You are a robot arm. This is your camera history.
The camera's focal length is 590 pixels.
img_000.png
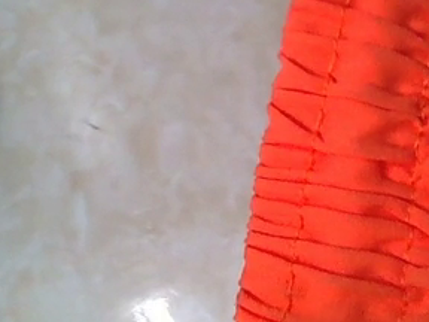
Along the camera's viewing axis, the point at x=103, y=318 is 28 centimeters out.
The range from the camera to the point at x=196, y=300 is 27 centimeters.
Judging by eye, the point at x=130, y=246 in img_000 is 29 centimeters from the camera.
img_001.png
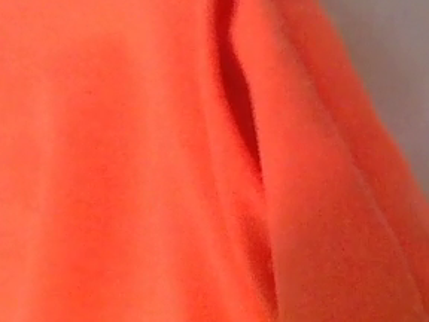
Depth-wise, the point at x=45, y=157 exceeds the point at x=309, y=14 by 5 centimeters.
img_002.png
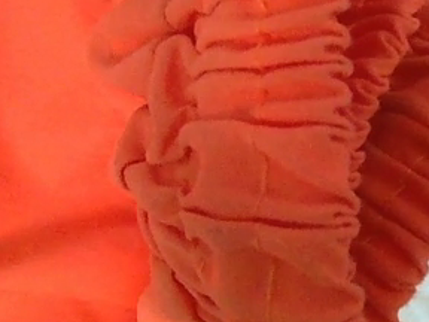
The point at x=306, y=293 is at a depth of 7 centimeters.
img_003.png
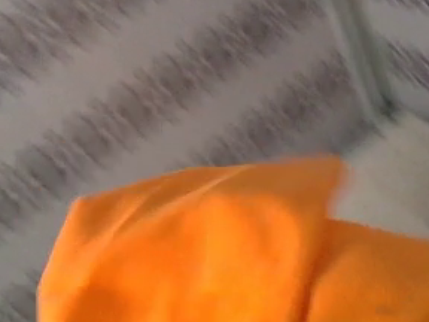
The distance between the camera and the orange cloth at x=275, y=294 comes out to 9 centimeters.
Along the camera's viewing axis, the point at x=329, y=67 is 80 centimeters out.
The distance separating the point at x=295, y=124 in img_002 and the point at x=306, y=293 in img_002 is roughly 2 centimeters.
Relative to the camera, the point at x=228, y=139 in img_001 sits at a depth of 15 centimeters.
